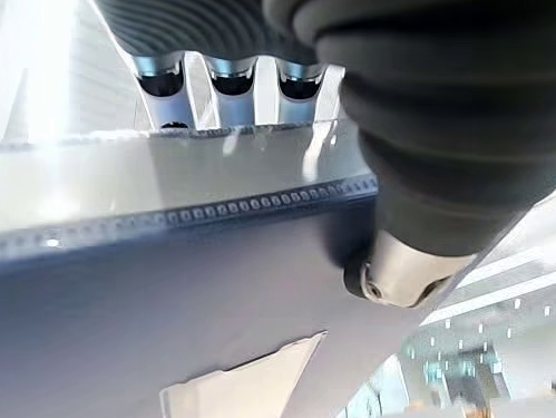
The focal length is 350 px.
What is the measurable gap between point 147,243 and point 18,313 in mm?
33

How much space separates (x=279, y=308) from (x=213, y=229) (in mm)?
48

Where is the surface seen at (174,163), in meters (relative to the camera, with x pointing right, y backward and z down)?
(-0.025, -0.087, -0.011)

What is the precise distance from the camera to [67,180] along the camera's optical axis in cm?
7.6

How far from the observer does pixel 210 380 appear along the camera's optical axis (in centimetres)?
13.0

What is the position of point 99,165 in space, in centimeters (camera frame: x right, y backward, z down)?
(-4.1, -8.1, -1.0)

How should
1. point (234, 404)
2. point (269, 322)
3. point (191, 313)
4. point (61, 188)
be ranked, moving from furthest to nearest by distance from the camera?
point (234, 404), point (269, 322), point (191, 313), point (61, 188)

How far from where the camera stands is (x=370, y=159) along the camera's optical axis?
0.070 m

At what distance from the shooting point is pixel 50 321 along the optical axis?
0.255ft

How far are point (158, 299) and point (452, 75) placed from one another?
77 millimetres

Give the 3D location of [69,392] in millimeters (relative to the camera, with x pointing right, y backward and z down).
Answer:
(-63, -98, 55)

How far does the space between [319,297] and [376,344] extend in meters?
0.083

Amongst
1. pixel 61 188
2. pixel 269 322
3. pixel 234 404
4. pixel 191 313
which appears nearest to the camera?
pixel 61 188

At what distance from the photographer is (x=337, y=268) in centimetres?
11.2

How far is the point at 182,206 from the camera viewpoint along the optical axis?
7.9 centimetres

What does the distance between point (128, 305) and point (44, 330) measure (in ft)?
0.063

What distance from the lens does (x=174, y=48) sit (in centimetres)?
8.9

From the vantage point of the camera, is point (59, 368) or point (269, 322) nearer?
point (59, 368)

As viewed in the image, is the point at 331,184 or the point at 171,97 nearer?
the point at 331,184

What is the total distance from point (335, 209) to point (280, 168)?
18mm

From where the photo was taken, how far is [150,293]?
0.084 m

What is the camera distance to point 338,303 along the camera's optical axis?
13.1 cm
